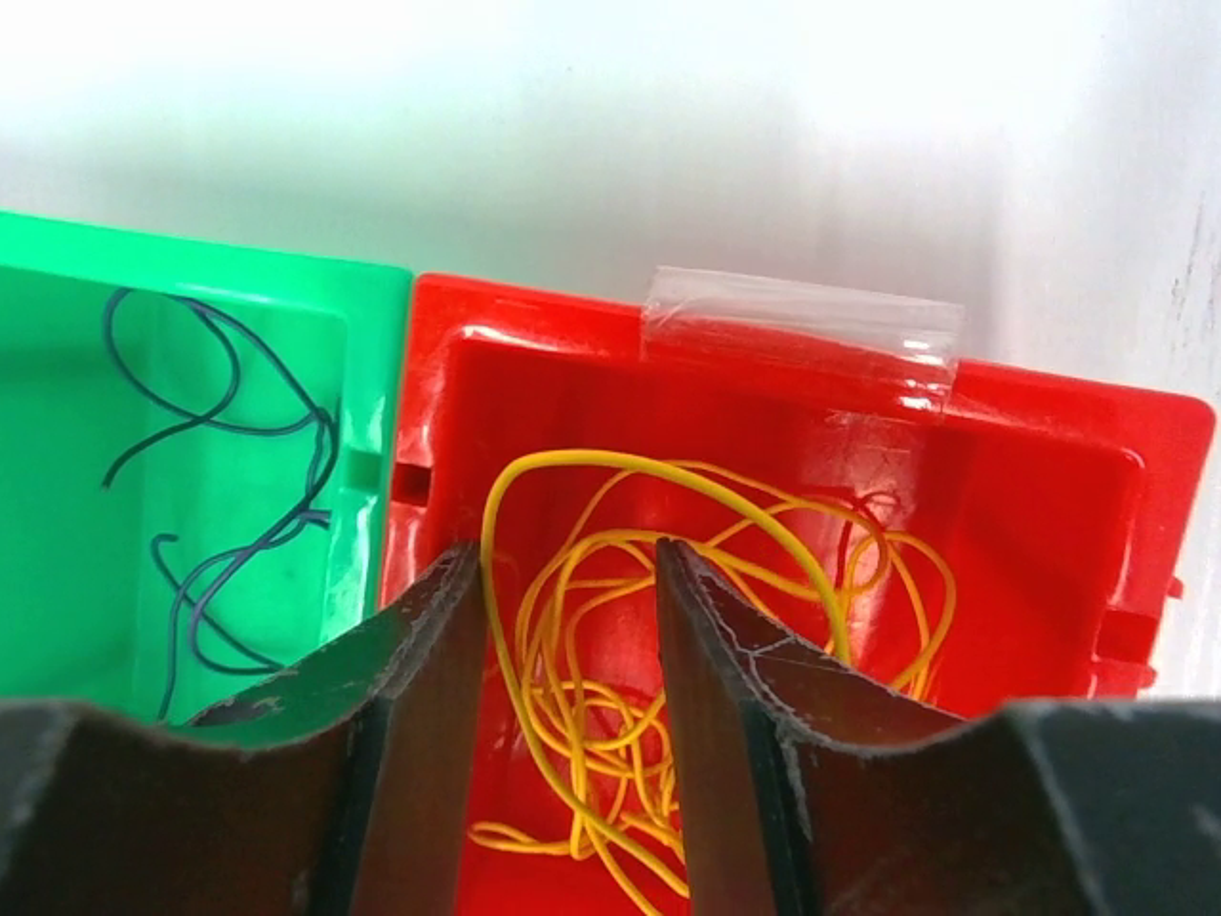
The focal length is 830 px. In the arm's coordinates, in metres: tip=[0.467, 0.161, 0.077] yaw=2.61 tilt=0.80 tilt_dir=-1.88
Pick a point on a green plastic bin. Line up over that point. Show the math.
Green plastic bin: pixel (4, 590)
Going straight down, the gripper lands at: (618, 503)
Offset right in the picture ≈ -0.143 m
Offset up in the picture ≈ -0.021 m
Picture right, in the arm's axes = (cos(yaw), sin(yaw)) = (cos(2.61), sin(2.61)) = (-0.862, 0.507)
Picture up, in the arm's axes = (-sin(yaw), cos(yaw)) = (-0.507, -0.862)
Move = offset right × picture right + offset up × picture up = -0.143 × (-0.862, 0.507) + (-0.021) × (-0.507, -0.862) = (0.134, -0.054) m
Target = tip + move = (0.467, 0.161) + (0.134, -0.054) = (0.601, 0.107) m
Length of the move = √(0.134² + (-0.054)²) = 0.144 m
Already lined up (within 0.02 m)? 0.144 ≥ 0.02, so no
